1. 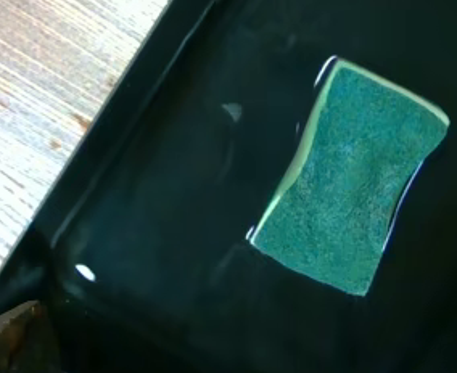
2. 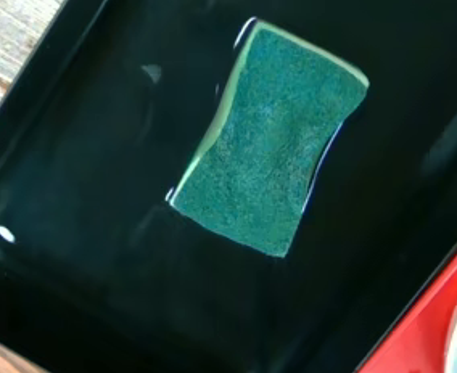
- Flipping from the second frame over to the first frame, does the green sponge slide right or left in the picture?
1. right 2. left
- 1.
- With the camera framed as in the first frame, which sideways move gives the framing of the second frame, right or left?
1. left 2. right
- 2.
